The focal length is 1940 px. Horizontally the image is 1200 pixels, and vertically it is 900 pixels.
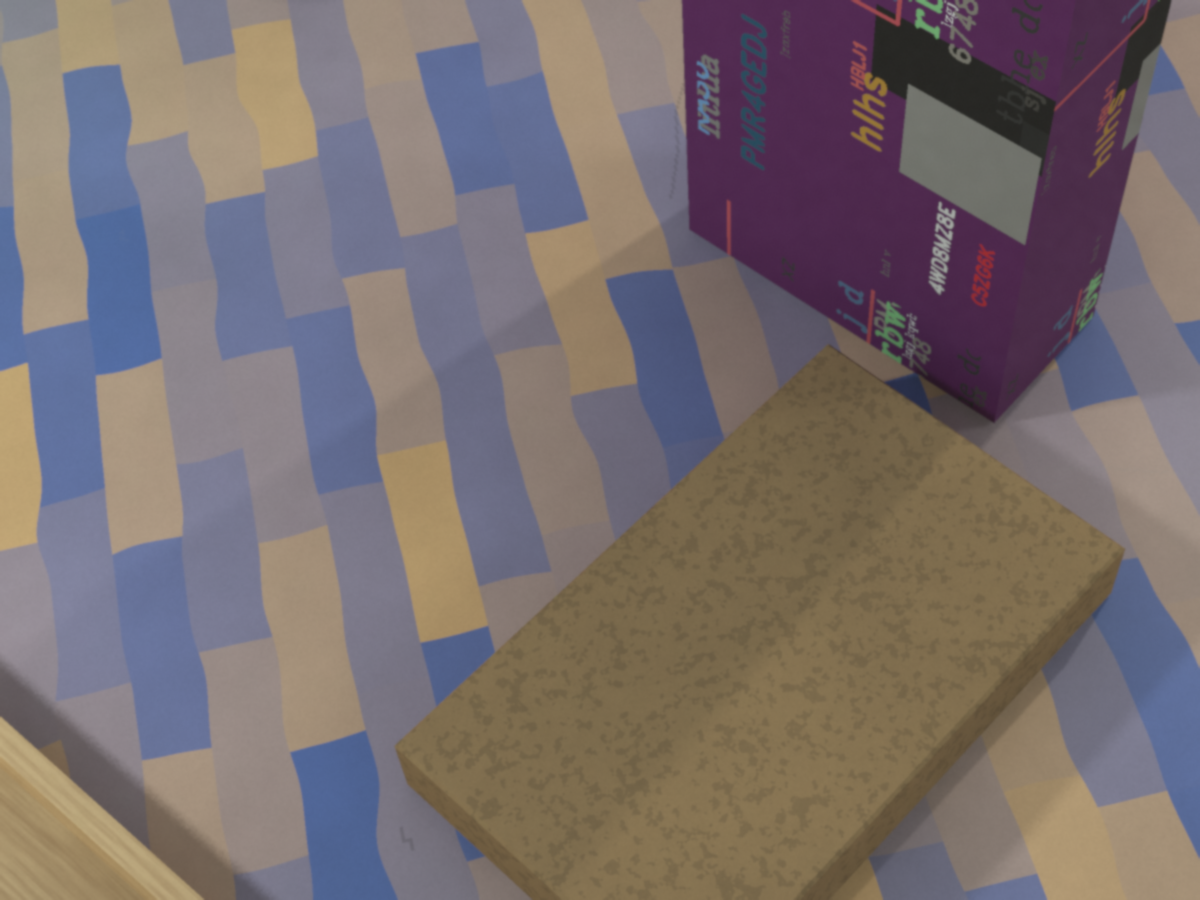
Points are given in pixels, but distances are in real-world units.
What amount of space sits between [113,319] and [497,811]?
0.178 meters

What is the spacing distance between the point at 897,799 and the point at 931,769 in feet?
0.039

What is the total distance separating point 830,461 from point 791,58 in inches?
3.45

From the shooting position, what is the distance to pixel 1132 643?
0.421 metres

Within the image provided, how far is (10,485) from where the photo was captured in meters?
0.462

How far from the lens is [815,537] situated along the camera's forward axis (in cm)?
41.7

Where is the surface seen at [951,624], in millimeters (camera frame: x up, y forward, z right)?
(-36, 403, 73)

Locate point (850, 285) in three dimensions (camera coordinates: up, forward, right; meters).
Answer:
(0.039, 0.457, 0.059)

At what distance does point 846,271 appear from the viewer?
454mm

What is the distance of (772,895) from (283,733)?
0.115m

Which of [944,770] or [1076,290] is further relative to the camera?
[1076,290]

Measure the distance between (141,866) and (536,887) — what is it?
0.078m

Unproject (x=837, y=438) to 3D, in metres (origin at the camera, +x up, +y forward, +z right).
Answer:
(0.003, 0.430, 0.053)

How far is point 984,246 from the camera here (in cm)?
41.1

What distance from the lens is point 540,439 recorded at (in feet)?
1.509

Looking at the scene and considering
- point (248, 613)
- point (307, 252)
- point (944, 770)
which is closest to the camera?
point (944, 770)

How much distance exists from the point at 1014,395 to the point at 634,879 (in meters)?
0.153

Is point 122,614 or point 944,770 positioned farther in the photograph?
point 122,614

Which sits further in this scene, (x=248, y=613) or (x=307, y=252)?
(x=307, y=252)

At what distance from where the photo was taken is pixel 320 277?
1.613 ft

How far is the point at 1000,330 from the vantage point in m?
0.427

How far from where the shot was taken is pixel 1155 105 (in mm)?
507

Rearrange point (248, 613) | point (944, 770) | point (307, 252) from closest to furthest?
1. point (944, 770)
2. point (248, 613)
3. point (307, 252)
